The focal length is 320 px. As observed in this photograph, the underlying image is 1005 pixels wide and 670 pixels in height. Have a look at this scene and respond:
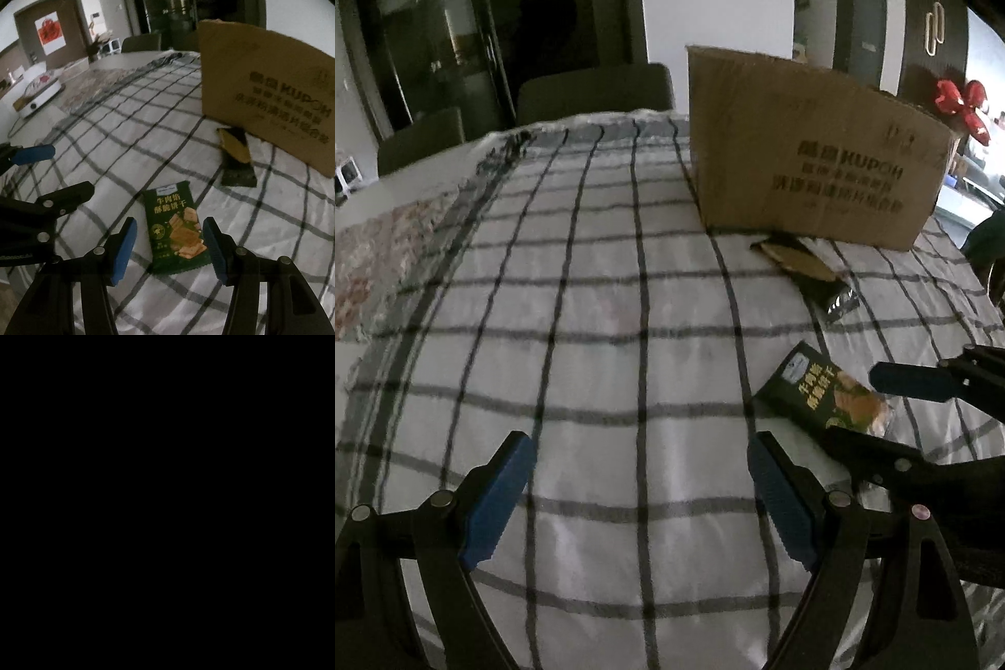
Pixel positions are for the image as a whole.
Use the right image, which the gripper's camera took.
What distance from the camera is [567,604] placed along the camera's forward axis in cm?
10.3

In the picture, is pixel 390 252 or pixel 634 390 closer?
pixel 634 390

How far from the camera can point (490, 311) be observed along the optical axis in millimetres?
208

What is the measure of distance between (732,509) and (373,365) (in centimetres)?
29.0

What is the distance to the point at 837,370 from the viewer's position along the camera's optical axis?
6.57 inches

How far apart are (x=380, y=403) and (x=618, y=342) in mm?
192

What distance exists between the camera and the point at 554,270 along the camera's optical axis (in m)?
0.231

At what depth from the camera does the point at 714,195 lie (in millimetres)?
229

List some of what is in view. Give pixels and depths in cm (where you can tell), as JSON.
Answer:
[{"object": "floral cloth", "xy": [371, 268]}, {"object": "box", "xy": [809, 150], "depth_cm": 18.8}]

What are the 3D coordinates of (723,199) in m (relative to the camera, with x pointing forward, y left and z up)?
(0.231, -0.044, 0.106)

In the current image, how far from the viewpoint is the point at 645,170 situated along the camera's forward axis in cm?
33.3

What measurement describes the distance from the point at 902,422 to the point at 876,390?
0.095 feet

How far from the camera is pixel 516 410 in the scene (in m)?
0.164

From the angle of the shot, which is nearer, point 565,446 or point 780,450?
point 780,450

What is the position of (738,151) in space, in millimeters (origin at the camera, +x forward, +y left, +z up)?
(195, -52, 131)

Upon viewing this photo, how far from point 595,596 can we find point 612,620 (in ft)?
0.052

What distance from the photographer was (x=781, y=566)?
0.116m
